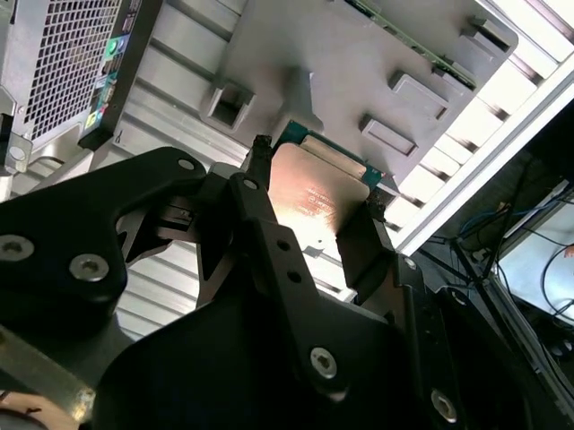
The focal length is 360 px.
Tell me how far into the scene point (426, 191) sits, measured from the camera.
Approximately 0.393 metres
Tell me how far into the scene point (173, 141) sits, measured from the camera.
Approximately 0.371 metres
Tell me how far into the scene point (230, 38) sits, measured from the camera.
Approximately 0.311 metres
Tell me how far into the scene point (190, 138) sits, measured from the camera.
Approximately 0.367 metres
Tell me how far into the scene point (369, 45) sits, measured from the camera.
Approximately 0.309 metres
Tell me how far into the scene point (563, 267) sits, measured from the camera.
Approximately 1.362 metres
